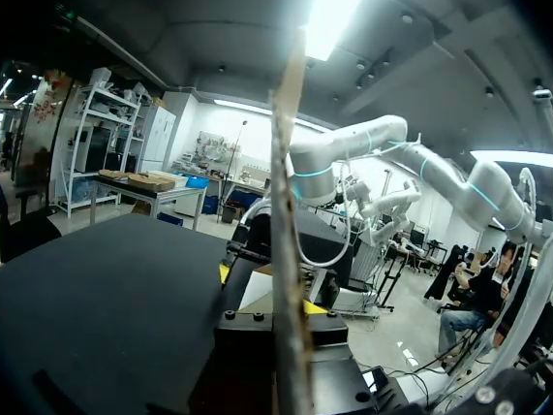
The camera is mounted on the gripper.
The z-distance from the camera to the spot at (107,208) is 240.5 cm.
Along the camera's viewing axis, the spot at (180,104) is 368.6 cm out.
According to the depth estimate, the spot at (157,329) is 23.6 cm from the camera.
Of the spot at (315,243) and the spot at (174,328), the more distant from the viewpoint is the spot at (315,243).
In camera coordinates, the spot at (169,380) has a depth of 15.6 cm.
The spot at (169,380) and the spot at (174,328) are 10.4 cm apart.
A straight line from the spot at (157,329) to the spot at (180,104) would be 464.5 cm long.
